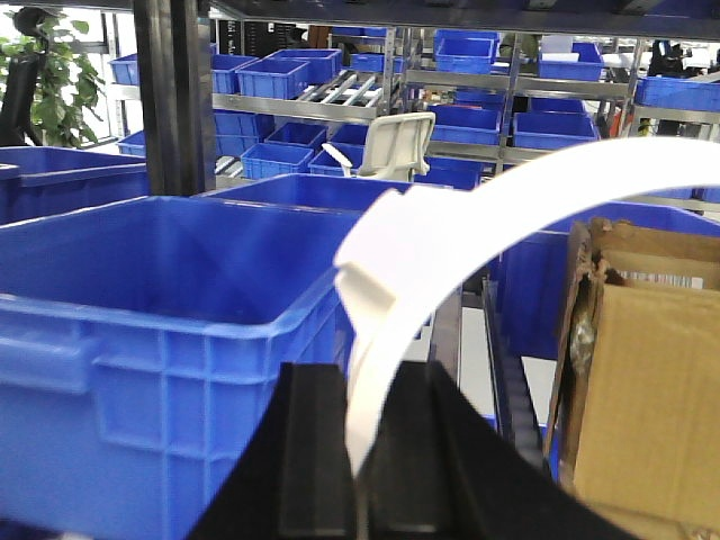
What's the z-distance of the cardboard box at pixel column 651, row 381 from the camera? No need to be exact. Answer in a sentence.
It's roughly 366 millimeters from the lens.

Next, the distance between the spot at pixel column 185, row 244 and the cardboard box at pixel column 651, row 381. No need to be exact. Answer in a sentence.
They're about 577 millimeters apart.

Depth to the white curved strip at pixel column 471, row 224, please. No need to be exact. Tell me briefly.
Roughly 94 millimeters from the viewpoint.

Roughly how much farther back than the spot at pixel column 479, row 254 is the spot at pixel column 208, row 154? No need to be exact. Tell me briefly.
Close to 820 millimeters.

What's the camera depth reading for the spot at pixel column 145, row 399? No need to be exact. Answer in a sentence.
Its depth is about 311 millimeters.

